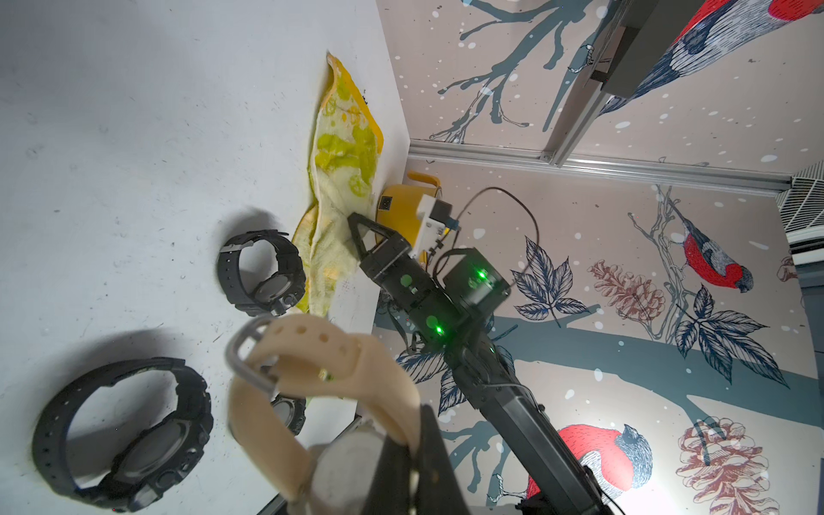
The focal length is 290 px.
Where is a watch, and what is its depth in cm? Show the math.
Location: (156, 462)
Edge pixels: (82, 375), (169, 488)
Span in the image = √((169 - 82)² + (488 - 375)²) = 143 px
Actual span ≈ 7.8 cm
Depth = focal length × actual span / span in the image = 290 × 7.8 / 143 = 15.8 cm
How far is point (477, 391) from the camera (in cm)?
34.6
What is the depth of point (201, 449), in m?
0.189
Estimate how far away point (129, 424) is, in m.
0.193
